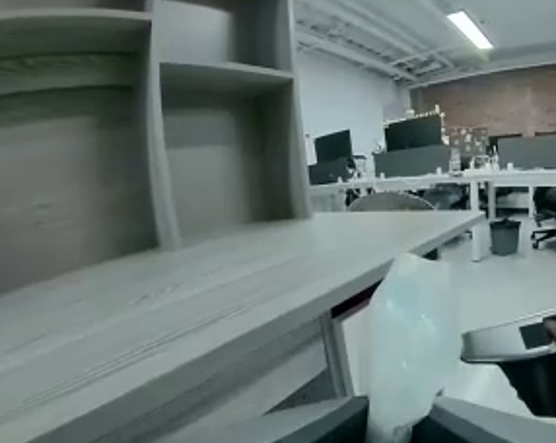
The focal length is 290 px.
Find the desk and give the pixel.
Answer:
(105,337)

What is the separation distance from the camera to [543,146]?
1514mm

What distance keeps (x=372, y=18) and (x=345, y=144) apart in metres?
1.756

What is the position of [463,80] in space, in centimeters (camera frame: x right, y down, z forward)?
(297.8, -259.7, 418.7)

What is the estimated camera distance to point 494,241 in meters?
2.200

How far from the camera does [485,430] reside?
0.055 metres

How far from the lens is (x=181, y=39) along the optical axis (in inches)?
22.44

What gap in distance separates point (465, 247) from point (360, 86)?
11.310ft

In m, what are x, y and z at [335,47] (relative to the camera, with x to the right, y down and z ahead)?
(0.674, -2.584, 4.079)

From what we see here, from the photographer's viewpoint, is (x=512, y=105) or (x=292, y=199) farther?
(x=512, y=105)

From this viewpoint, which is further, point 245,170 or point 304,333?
point 245,170

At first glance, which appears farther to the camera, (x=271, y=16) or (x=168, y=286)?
(x=271, y=16)

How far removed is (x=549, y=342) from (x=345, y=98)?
4994 mm

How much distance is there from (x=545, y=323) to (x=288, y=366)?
0.658 ft

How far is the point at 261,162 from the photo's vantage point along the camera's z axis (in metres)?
0.670

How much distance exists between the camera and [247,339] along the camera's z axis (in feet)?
0.455

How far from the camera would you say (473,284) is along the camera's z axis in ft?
5.673

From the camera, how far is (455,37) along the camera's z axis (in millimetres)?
3615
